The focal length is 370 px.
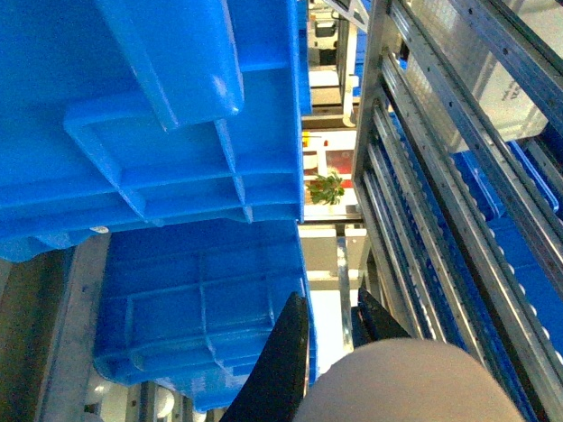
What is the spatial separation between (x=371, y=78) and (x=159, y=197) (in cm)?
106.9

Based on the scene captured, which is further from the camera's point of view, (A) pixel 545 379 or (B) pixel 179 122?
(A) pixel 545 379

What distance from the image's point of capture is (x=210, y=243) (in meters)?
0.31

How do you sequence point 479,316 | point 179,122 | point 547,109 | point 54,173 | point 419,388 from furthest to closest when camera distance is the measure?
point 479,316, point 547,109, point 54,173, point 179,122, point 419,388

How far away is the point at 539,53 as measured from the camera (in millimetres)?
449

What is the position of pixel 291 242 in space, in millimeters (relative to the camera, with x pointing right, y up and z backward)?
(9, -27, -305)

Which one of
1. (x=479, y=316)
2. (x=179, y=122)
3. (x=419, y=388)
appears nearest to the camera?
(x=419, y=388)

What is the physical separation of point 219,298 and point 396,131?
0.94 metres

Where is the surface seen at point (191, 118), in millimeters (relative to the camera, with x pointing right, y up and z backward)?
(-26, 27, -107)

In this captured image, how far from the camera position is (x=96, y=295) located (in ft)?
0.87

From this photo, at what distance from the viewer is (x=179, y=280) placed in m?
0.29

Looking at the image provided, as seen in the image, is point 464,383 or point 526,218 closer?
point 464,383

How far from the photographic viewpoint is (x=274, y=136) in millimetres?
149

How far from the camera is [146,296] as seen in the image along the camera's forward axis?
288 millimetres

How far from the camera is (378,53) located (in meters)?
1.07

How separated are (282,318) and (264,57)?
77 mm

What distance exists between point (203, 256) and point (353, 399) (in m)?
0.25

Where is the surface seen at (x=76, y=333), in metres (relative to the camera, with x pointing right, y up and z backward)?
(-0.135, -0.081, -0.239)

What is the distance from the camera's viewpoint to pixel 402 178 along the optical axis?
1011mm

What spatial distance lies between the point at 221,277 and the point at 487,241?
529 mm

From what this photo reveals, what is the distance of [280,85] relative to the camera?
0.12 metres

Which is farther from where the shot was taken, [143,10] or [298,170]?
[298,170]

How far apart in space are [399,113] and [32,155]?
40.04 inches
